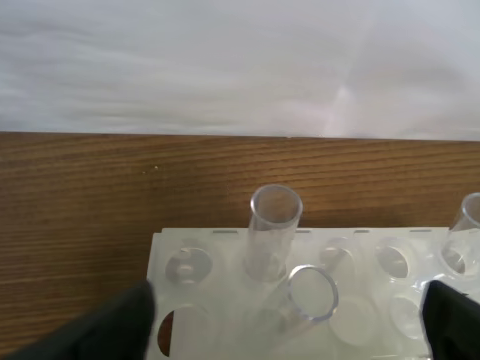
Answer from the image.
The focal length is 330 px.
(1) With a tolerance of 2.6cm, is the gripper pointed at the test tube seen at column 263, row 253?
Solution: Yes.
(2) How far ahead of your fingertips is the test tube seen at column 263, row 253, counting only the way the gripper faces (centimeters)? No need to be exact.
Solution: ~3cm.
